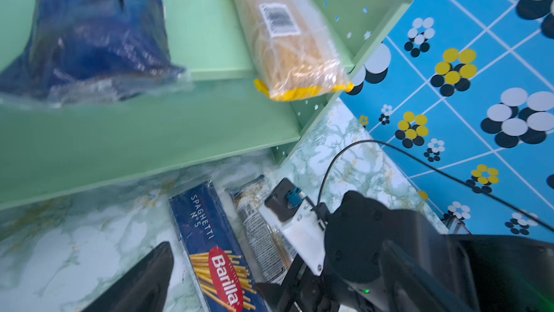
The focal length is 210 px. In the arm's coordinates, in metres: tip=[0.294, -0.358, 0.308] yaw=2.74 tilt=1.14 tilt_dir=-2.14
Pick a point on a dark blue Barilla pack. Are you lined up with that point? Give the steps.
Dark blue Barilla pack: pixel (233, 303)
Spot straight below the gripper: (206, 286)
Gap right in the image ≈ 0.039 m
Gap up in the image ≈ -0.018 m
Image right, in the arm's axes = (cos(yaw), sin(yaw)) = (cos(2.74), sin(2.74)) = (-0.920, 0.391)
Image up, in the arm's axes = (-sin(yaw), cos(yaw)) = (-0.391, -0.920)
Move = gap right · image right + gap up · image up = 0.039 · (-0.920, 0.391) + (-0.018) · (-0.391, -0.920) = (-0.029, 0.032) m
New position = tip + move = (0.294, -0.358) + (-0.029, 0.032) = (0.265, -0.326) m
Length of the move = √((-0.029)² + 0.032²) = 0.043 m
Lined up (within 0.02 m)? 0.043 ≥ 0.02, so no
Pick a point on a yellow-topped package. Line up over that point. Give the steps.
Yellow-topped package: pixel (292, 47)
Spot straight below the gripper: (206, 286)
Gap right in the image ≈ 0.009 m
Gap up in the image ≈ 0.125 m
Image right, in the arm's axes = (cos(yaw), sin(yaw)) = (cos(2.74), sin(2.74)) = (-0.920, 0.391)
Image up, in the arm's axes = (-sin(yaw), cos(yaw)) = (-0.391, -0.920)
Move = gap right · image right + gap up · image up = 0.009 · (-0.920, 0.391) + 0.125 · (-0.391, -0.920) = (-0.057, -0.111) m
New position = tip + move = (0.294, -0.358) + (-0.057, -0.111) = (0.237, -0.469) m
Length of the move = √((-0.057)² + (-0.111)²) = 0.125 m
Lined up to begin with (within 0.02 m)? 0.125 ≥ 0.02, so no
